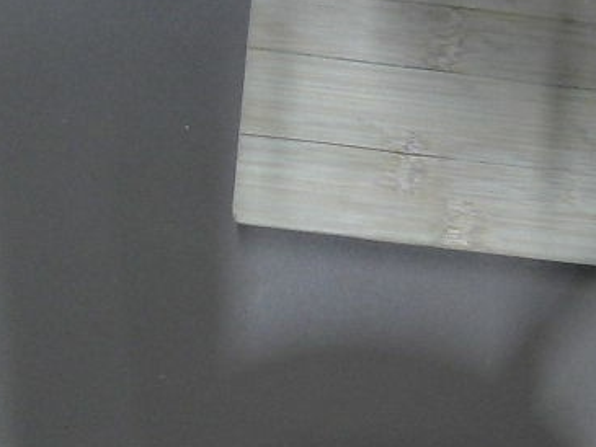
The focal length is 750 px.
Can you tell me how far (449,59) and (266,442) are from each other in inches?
6.81

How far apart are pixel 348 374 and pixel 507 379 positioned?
0.065 m

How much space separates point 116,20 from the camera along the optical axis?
29.3 cm

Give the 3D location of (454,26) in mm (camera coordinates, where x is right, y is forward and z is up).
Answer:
(56, 267, 70)

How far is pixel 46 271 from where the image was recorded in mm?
313

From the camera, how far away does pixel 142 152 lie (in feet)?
0.988

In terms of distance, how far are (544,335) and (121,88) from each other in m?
0.194

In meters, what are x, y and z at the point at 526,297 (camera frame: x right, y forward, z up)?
(0.092, 0.298, -0.030)

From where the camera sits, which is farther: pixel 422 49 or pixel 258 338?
pixel 258 338

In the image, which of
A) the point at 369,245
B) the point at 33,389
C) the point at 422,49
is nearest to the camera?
the point at 422,49

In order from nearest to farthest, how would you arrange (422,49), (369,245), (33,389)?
(422,49)
(369,245)
(33,389)

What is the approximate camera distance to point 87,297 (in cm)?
31.3

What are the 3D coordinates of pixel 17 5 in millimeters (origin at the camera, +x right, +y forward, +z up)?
(-106, 296, 83)

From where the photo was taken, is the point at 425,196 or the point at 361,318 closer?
the point at 425,196

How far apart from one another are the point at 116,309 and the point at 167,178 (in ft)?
0.191

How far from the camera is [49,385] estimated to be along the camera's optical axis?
1.054ft

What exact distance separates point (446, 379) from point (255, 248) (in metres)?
0.095

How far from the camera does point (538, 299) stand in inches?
11.74

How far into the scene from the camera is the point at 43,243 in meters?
0.311

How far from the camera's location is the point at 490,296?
300 millimetres

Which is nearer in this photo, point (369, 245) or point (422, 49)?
point (422, 49)

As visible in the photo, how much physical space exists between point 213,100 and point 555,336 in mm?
167

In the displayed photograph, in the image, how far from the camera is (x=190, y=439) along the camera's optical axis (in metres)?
0.321
